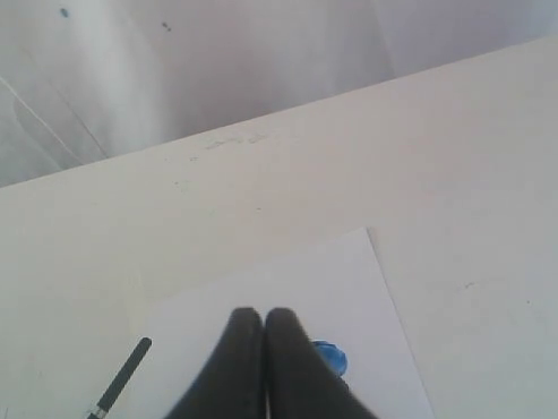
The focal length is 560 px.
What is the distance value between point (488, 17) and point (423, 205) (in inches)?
10.69

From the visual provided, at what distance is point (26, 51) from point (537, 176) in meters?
0.577

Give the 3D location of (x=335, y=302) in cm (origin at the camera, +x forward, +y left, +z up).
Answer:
(42.0, -4.2, -7.0)

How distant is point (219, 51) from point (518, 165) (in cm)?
35.6

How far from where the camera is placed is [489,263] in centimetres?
39.8

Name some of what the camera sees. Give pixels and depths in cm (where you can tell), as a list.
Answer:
- paper (367, 293): 41.5 cm
- brush handle (106, 401): 38.4 cm
- blue triangle (329, 357)

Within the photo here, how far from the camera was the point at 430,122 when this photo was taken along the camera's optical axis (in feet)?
1.661

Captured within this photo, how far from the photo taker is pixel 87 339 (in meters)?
0.485

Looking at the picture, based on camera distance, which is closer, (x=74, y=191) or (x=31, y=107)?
(x=74, y=191)

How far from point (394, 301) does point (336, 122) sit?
0.701 ft

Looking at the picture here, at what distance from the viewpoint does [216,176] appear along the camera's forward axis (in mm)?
566

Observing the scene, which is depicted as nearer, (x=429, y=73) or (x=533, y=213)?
(x=533, y=213)

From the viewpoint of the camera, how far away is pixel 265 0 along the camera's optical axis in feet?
1.956

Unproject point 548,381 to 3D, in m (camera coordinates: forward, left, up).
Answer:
(0.336, -0.156, -0.099)

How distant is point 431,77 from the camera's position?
54.4 cm

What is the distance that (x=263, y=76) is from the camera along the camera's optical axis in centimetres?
66.7

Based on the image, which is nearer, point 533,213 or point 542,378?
point 542,378

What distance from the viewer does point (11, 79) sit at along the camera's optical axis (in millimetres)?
699
